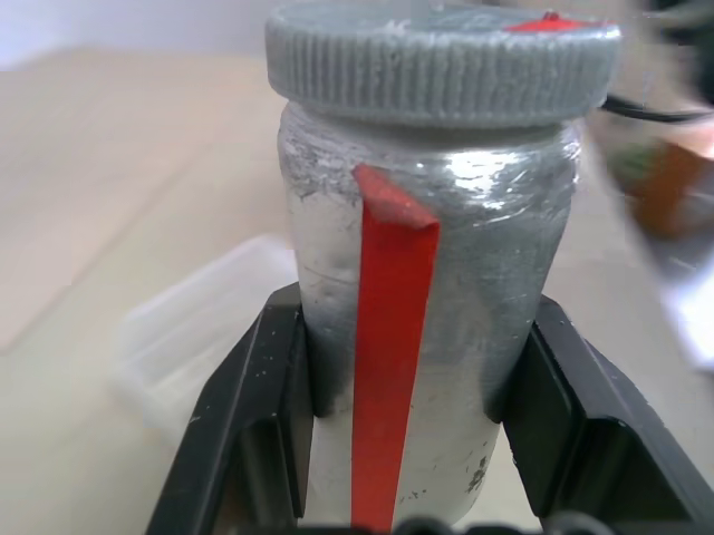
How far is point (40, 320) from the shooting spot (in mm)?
220

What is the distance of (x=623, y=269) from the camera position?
0.25 m

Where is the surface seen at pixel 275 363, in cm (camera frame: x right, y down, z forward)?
(-1.2, 1.4, 6.6)

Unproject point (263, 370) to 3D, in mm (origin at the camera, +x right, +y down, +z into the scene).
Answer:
(-14, 15, 65)

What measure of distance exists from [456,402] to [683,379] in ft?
0.59

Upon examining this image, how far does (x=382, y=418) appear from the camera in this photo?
0.07 metres

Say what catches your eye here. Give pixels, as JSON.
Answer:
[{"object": "grey lid", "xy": [443, 58]}]

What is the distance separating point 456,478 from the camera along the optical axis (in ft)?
0.28

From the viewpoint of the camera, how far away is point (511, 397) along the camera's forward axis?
0.262 ft

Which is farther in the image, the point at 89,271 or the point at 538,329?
the point at 89,271

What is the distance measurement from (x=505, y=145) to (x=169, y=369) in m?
0.18

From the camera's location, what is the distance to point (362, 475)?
80 millimetres

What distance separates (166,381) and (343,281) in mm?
154

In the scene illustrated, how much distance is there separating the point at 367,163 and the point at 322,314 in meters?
0.03

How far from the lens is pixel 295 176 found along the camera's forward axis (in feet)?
0.20

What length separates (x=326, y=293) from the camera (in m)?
0.07

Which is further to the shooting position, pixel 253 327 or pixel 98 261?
pixel 98 261

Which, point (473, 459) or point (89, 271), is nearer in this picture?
point (473, 459)
